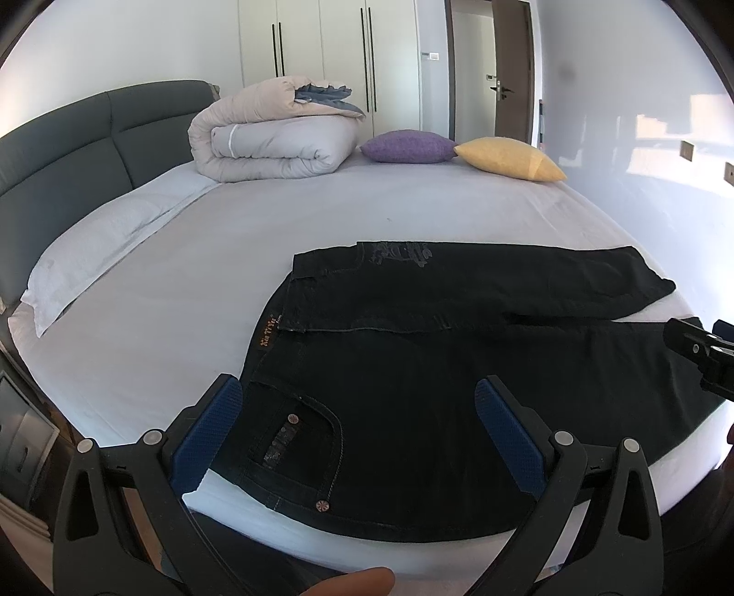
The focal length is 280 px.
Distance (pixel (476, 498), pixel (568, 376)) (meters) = 0.19
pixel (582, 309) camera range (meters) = 0.34
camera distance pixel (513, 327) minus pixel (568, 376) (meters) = 0.07
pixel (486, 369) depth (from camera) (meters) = 0.29
